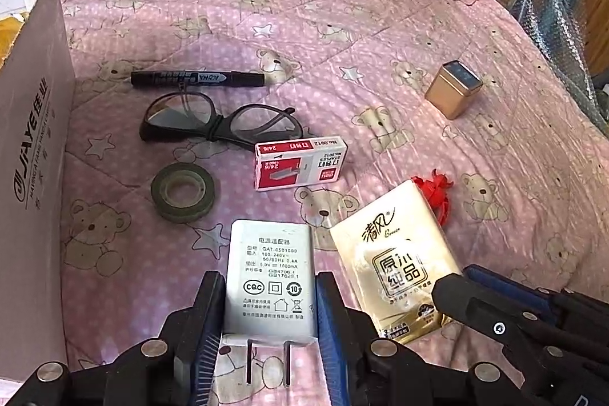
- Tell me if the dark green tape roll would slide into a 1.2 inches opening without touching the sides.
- no
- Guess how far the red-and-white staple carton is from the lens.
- 10.2 inches
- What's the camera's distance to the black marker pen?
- 12.9 inches
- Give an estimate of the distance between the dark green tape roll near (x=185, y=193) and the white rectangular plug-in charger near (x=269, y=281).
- 6.2 inches
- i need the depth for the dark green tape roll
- 10.0 inches
